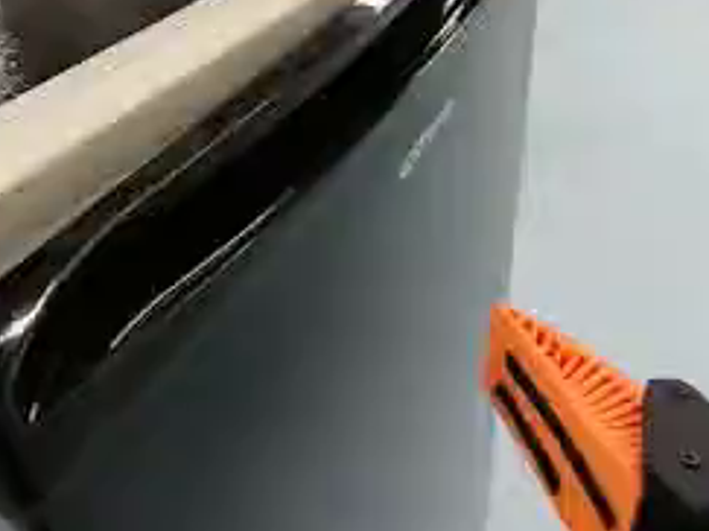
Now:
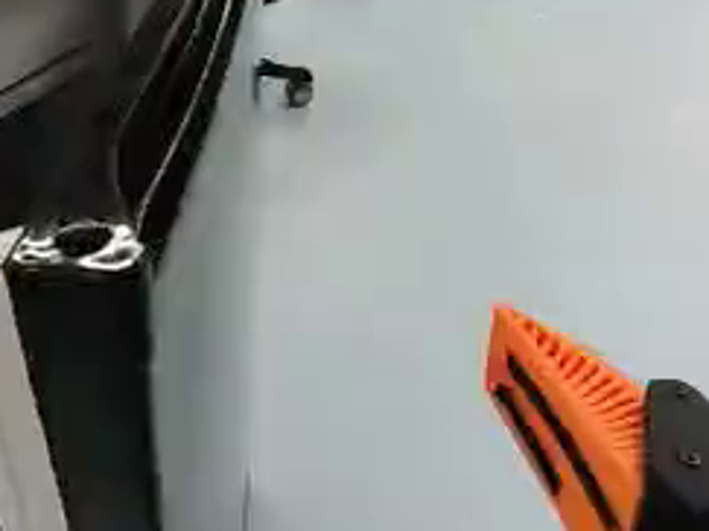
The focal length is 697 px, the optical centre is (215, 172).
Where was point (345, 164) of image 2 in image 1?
[523, 199]
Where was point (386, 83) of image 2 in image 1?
[552, 104]
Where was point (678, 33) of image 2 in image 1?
out of view
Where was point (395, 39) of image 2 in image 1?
[553, 55]
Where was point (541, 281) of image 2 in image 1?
out of view
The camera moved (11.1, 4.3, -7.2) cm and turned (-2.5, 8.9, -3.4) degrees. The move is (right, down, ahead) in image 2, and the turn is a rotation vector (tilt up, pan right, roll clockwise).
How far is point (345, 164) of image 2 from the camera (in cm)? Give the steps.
Same point in image 1: (523, 199)
Lens distortion: small
Without the rotation = (523, 199) rotated by (2.5, -8.9, 3.4) degrees = (400, 182)
Shift in x = 400 - 345 = 55 px
Pixels from centre = 400 - 215 = 185 px
Depth = (focal length × move right - pixels from centre × move ahead) / shift = (697 × 11.1 - 185 × (-7.2)) / 55 = (7736.7 - (-1332)) / 55 = 9068.7 / 55 = 164.9 cm
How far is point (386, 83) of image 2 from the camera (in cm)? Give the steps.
Same point in image 1: (552, 104)
Lens distortion: small
Without the rotation = (552, 104) rotated by (2.5, -8.9, 3.4) degrees = (432, 94)
Shift in x = 432 - 386 = 46 px
Pixels from centre = 432 - 215 = 217 px
Depth = (focal length × move right - pixels from centre × move ahead) / shift = (697 × 11.1 - 217 × (-7.2)) / 46 = (7736.7 - (-1562.4)) / 46 = 9299.1 / 46 = 202.2 cm
